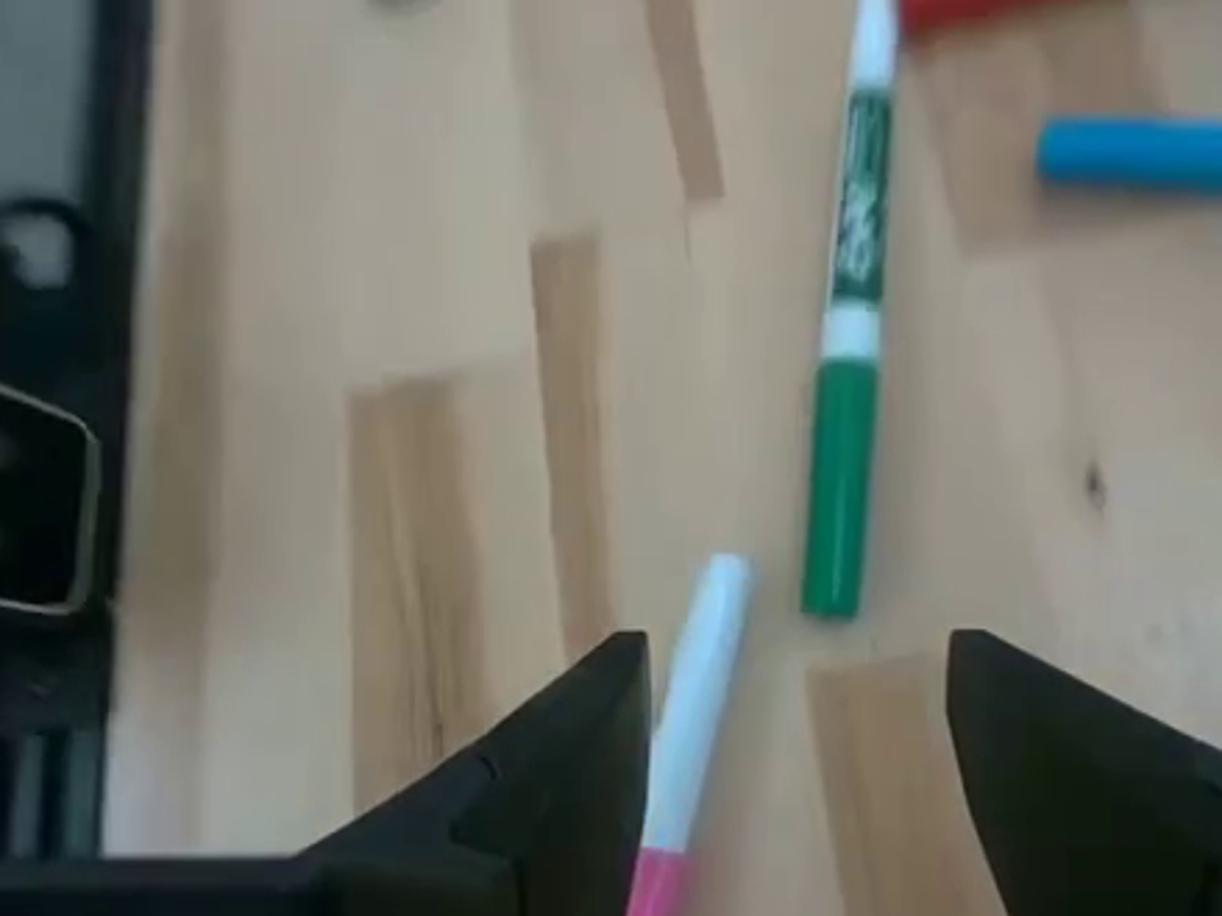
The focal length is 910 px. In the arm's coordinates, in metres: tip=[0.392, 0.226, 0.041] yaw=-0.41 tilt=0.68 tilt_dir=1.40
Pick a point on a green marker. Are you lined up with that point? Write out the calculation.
Green marker: pixel (861, 224)
Spot straight below the gripper: (830, 702)
Error right in the image ≈ 0.009 m
Error up in the image ≈ 0.089 m
Image right, in the arm's axes = (cos(yaw), sin(yaw)) = (cos(-0.41), sin(-0.41)) = (0.917, -0.399)
Image up, in the arm's axes = (-sin(yaw), cos(yaw)) = (0.399, 0.917)
Move = error right * image right + error up * image up = 0.009 * (0.917, -0.399) + 0.089 * (0.399, 0.917) = (0.044, 0.078) m
Goal = tip + move = (0.392, 0.226) + (0.044, 0.078) = (0.436, 0.304) m
Length of the move = sqrt(0.044^2 + 0.078^2) = 0.090 m
Lined up (within 0.02 m)? 0.090 >= 0.02, so no
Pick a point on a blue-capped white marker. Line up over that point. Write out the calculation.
Blue-capped white marker: pixel (1189, 154)
Spot straight below the gripper: (830, 702)
Error right in the image ≈ 0.069 m
Error up in the image ≈ 0.097 m
Image right, in the arm's axes = (cos(yaw), sin(yaw)) = (cos(-0.41), sin(-0.41)) = (0.917, -0.399)
Image up, in the arm's axes = (-sin(yaw), cos(yaw)) = (0.399, 0.917)
Move = error right * image right + error up * image up = 0.069 * (0.917, -0.399) + 0.097 * (0.399, 0.917) = (0.102, 0.061) m
Goal = tip + move = (0.392, 0.226) + (0.102, 0.061) = (0.494, 0.287) m
Length of the move = sqrt(0.102^2 + 0.061^2) = 0.119 m
Lined up already (within 0.02 m)? 0.119 >= 0.02, so no
